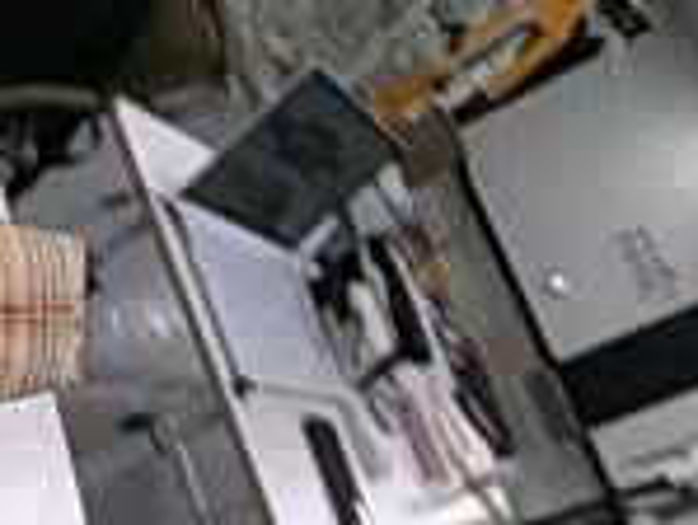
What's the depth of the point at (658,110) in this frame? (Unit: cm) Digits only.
943.0
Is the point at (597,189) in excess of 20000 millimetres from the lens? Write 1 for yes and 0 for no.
0
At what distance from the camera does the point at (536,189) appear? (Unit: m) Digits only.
9.666
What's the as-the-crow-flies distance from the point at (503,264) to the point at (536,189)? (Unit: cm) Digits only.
74.2
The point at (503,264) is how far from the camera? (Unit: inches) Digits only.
385.0
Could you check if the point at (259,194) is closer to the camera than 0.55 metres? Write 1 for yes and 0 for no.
0
